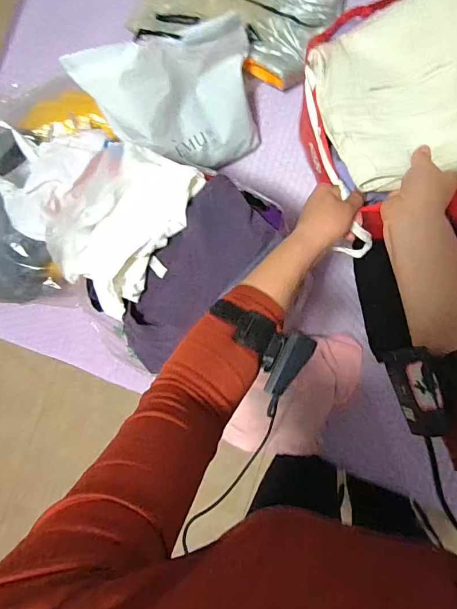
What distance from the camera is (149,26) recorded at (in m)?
0.793

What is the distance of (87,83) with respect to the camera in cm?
64.2

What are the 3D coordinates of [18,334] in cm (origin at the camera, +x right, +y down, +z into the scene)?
(-48.4, 6.2, 94.1)

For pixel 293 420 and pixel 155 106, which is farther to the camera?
pixel 293 420

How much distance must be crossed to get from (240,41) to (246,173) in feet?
0.835

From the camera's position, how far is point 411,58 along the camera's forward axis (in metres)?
0.411

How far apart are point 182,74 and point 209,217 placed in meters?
0.347

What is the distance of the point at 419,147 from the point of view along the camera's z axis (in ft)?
1.340

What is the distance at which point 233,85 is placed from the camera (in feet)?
2.270

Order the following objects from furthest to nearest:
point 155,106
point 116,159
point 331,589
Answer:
point 155,106
point 116,159
point 331,589

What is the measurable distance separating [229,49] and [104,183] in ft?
1.174

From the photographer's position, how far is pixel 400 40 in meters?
0.414

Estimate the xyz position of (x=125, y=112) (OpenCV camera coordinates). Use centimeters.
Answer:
(-18.7, -34.8, 66.7)

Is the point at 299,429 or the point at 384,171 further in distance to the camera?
the point at 299,429

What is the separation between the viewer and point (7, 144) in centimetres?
75.1

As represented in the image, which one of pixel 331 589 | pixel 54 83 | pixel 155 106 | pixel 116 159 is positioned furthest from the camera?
pixel 54 83

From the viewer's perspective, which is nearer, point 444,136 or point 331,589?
point 331,589

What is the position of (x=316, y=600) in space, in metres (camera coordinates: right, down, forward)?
(0.050, 0.162, 0.238)

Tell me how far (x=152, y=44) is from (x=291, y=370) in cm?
58.6

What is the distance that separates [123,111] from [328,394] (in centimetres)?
66.1

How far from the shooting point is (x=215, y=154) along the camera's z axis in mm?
738

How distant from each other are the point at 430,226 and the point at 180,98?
54.6 cm

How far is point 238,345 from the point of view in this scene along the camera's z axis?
1.264 feet
